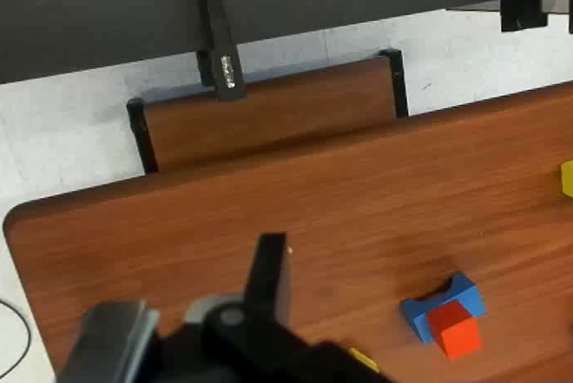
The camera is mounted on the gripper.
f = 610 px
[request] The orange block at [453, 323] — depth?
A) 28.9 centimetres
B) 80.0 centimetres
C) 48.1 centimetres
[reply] C
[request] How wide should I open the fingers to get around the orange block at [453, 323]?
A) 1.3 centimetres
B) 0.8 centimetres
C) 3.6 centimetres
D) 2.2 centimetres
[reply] C
